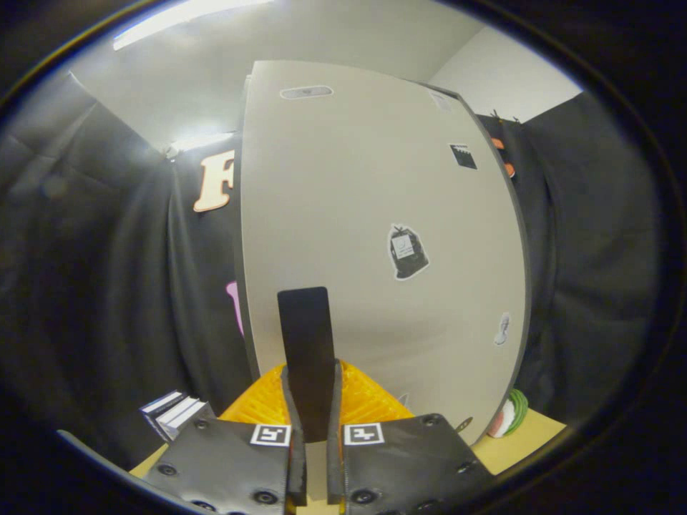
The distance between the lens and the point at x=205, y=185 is 80.8 cm.
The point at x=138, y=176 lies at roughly 57.2 cm from the camera.
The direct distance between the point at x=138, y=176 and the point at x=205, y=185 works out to 30.3 cm.
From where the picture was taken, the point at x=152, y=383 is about 47.4 cm away.
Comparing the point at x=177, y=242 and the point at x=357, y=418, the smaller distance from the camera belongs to the point at x=357, y=418.
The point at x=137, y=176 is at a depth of 56.7 cm.
